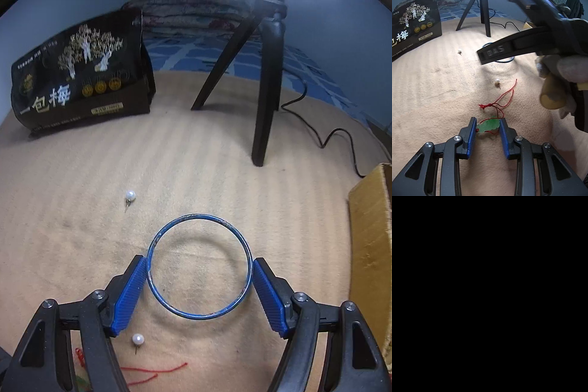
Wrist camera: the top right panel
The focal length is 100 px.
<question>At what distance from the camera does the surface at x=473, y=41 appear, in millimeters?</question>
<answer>225</answer>
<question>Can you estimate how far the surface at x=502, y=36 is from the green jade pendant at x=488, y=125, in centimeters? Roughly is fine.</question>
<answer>28</answer>
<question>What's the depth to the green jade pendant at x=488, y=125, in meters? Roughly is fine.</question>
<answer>0.12</answer>
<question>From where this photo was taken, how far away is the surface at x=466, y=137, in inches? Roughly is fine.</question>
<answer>3</answer>
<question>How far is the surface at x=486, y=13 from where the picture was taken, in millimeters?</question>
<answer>206</answer>
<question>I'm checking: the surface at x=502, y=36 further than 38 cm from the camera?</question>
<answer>No</answer>
